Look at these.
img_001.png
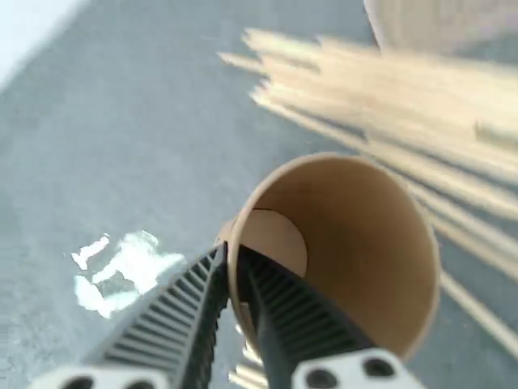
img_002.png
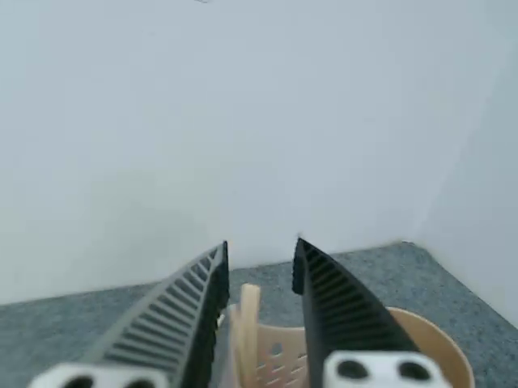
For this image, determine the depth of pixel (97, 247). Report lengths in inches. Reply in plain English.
Estimated at 16.2 inches.
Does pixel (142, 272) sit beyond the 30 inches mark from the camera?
no
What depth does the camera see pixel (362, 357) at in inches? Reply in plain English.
Estimated at 3.0 inches.
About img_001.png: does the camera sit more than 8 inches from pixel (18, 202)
yes
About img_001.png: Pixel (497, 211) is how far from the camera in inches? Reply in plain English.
8.9 inches or so.
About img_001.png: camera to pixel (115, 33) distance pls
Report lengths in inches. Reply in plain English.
Around 13.5 inches.
